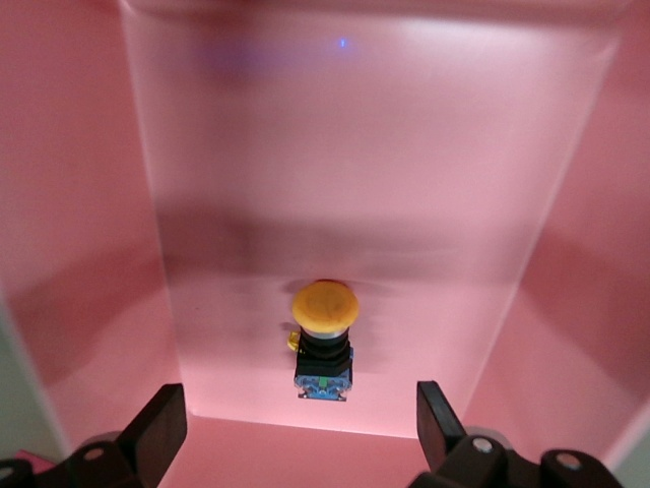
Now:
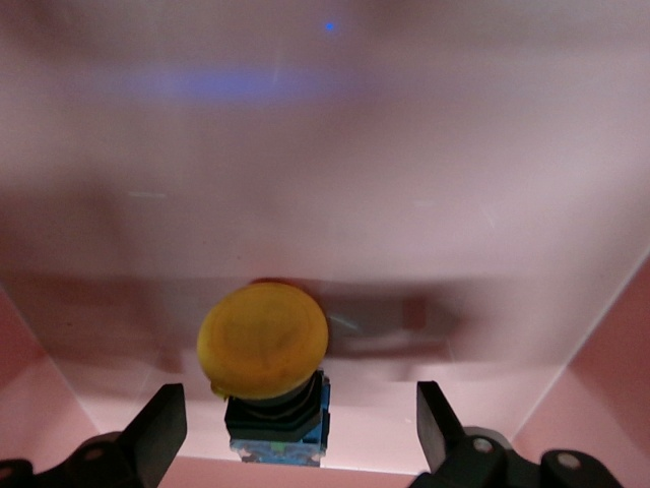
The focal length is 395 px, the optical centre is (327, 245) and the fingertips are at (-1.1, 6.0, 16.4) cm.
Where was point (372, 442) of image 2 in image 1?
[374, 406]
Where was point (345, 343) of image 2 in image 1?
[364, 326]
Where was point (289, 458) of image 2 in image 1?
[328, 393]
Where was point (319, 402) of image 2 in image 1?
[349, 354]
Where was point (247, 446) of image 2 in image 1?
[304, 383]
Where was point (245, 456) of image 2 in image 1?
[300, 394]
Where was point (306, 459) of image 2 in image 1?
[337, 394]
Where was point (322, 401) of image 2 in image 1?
[350, 357]
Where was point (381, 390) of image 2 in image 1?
[384, 359]
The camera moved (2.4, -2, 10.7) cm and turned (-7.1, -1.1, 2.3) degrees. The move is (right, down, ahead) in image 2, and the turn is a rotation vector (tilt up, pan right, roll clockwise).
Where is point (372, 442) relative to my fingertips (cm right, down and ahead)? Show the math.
Match in image 1: (374, 406)
Lens distortion: small
Corrected for the turn = (374, 406) rotated by (7.1, 1.1, -2.3) degrees = (385, 350)
Shift in y = 350 - 442 = -92 px
Pixels from centre = 350 - 245 = 105 px
Depth = (focal length * move down - pixels from centre * move ahead) / shift = (395 * (-2) - 105 * 10.7) / (-92) = (-790 - 1123.5) / (-92) = -1913.5 / (-92) = 20.8 cm
Right of the camera = (x - centre x) * depth / focal length = (372 - 327) * 20.8 / 395 = 2.4 cm
Down from the camera = (y - centre y) * depth / focal length = (442 - 245) * 20.8 / 395 = 10.4 cm
From the fingertips = (right, down, depth) - fingertips = (2.4, 10.4, 20.8) - (-1.1, 6.0, 16.4) = (3.5, 4.4, 4.4) cm
Is that point where the fingertips would close? no
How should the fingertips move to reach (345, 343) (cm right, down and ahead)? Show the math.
Match in image 1: (364, 326)
Lens distortion: small
Corrected for the turn = (364, 326) rotated by (7.1, 1.1, -2.3) degrees = (373, 274)
Shift in y = 274 - 343 = -69 px
Pixels from centre = 274 - 245 = 29 px
Depth = (focal length * move down - pixels from centre * move ahead) / shift = (395 * (-2) - 29 * 10.7) / (-69) = (-790 - 310.3) / (-69) = -1100.3 / (-69) = 15.9 cm
Right of the camera = (x - centre x) * depth / focal length = (345 - 327) * 15.9 / 395 = 0.7 cm
Down from the camera = (y - centre y) * depth / focal length = (343 - 245) * 15.9 / 395 = 3.9 cm
From the fingertips = (right, down, depth) - fingertips = (0.7, 3.9, 15.9) - (-1.1, 6.0, 16.4) = (1.8, -2.1, -0.5) cm
Is that point where the fingertips would close? no
